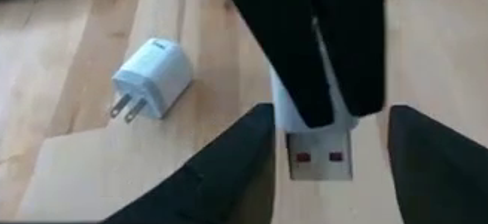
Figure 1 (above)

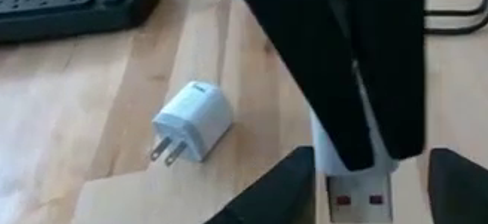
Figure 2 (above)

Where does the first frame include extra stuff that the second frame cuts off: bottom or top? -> bottom
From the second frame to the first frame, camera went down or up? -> down
